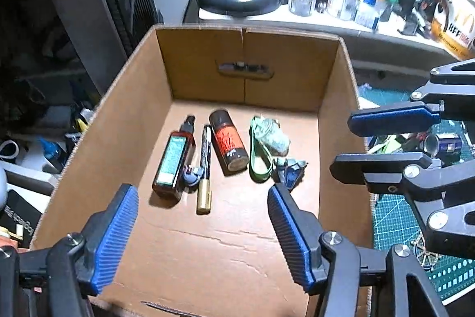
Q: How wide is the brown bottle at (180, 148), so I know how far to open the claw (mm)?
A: About 40 mm.
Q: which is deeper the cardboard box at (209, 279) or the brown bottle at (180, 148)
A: The brown bottle is more distant.
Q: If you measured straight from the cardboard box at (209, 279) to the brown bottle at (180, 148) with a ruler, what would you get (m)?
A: I'd say 0.181 m.
